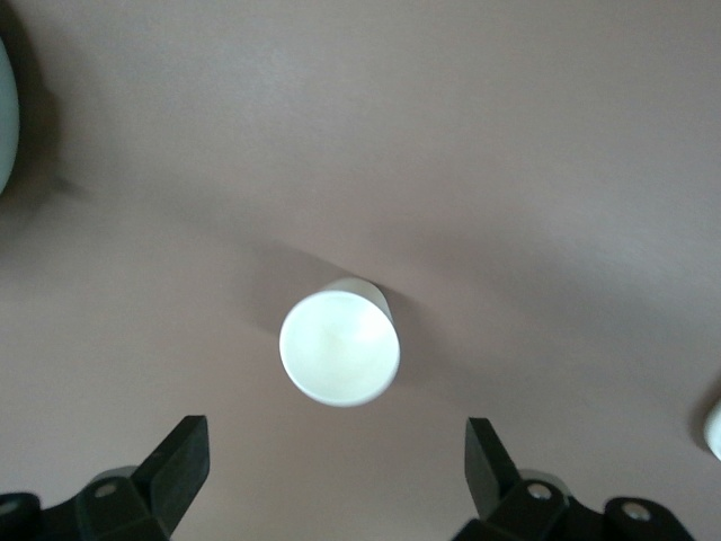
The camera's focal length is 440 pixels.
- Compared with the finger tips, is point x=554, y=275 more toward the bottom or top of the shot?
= top
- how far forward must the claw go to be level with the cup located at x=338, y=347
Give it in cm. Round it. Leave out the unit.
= 13
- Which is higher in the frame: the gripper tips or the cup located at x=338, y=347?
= the cup located at x=338, y=347
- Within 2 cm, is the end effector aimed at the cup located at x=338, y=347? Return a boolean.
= true
